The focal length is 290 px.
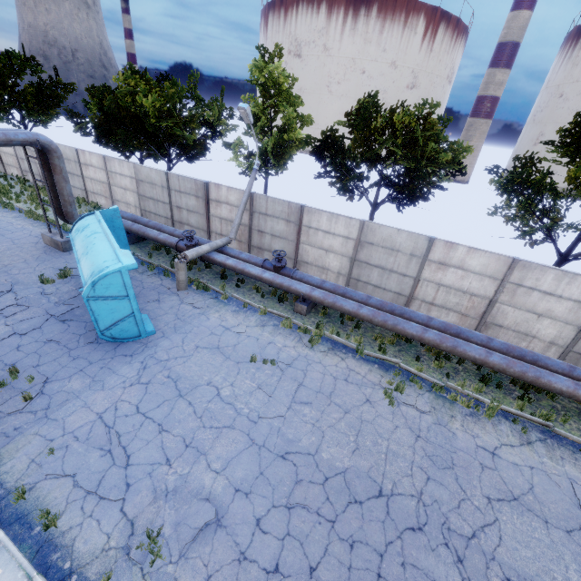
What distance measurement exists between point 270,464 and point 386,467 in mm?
2879

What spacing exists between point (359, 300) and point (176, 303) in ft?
24.8

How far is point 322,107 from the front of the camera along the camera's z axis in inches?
2709

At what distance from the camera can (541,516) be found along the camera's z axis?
6648mm

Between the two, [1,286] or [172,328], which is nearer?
[172,328]

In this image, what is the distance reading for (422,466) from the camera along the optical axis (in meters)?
7.34

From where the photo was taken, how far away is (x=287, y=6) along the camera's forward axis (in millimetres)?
65250

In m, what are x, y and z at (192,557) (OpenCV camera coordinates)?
(-1.81, 4.91, 5.33)

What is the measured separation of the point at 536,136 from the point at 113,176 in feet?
285

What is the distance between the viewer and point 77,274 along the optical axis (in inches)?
510

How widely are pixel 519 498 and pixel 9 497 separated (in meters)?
11.1

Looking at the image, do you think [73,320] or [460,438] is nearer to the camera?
[460,438]

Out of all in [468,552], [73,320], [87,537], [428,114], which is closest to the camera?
[87,537]

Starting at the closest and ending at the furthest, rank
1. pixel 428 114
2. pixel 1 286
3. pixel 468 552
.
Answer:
pixel 468 552 → pixel 1 286 → pixel 428 114

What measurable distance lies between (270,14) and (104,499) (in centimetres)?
9539

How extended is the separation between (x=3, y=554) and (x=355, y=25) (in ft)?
275

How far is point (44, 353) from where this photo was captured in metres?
9.01

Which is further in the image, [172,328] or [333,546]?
[172,328]

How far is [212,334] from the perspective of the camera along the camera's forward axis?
10.7 metres

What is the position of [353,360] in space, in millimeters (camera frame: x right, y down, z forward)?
(2250, 2509, 10359)

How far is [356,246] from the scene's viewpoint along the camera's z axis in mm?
13164

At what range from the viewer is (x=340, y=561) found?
5539mm

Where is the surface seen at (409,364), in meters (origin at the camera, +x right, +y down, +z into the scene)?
(4.33, 2.69, 10.55)
